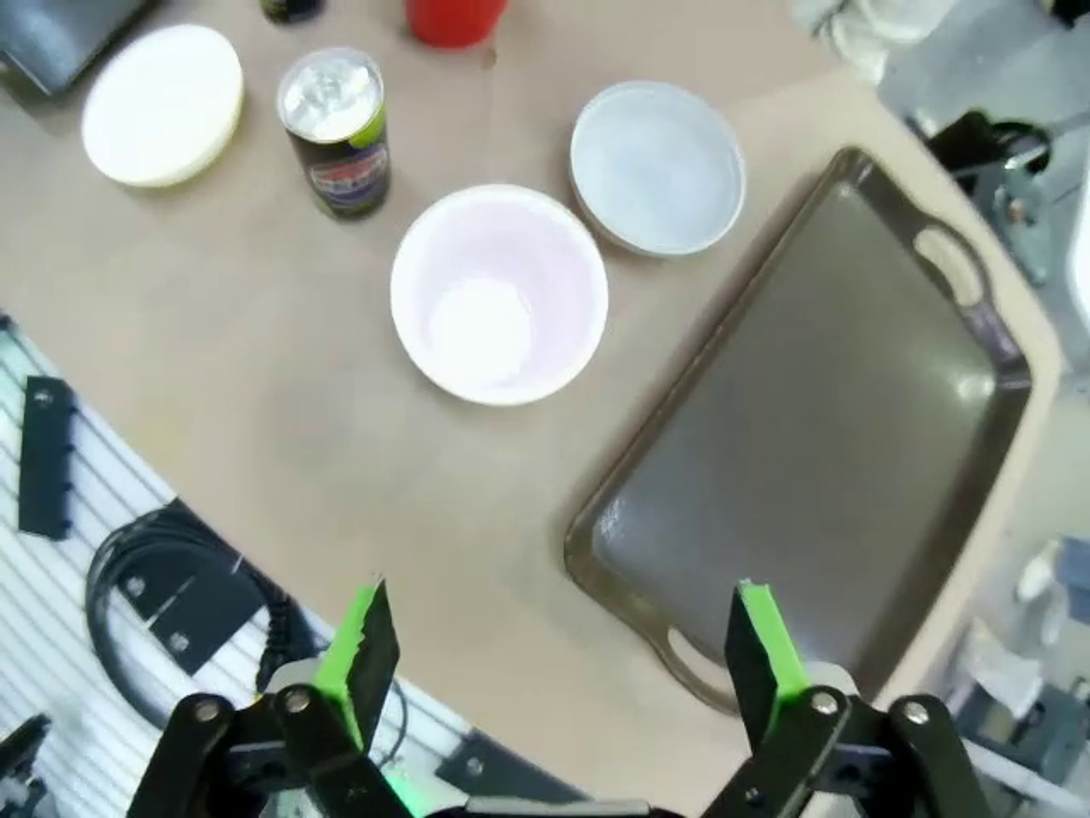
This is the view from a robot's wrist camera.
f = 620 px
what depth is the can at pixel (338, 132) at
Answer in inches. Around 9.8 inches
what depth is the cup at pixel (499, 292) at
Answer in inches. Around 15.0 inches
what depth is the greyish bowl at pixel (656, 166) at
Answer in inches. Around 15.7 inches
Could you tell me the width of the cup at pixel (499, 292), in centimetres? Around 12.4 centimetres
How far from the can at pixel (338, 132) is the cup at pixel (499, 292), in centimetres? Around 15.4 centimetres
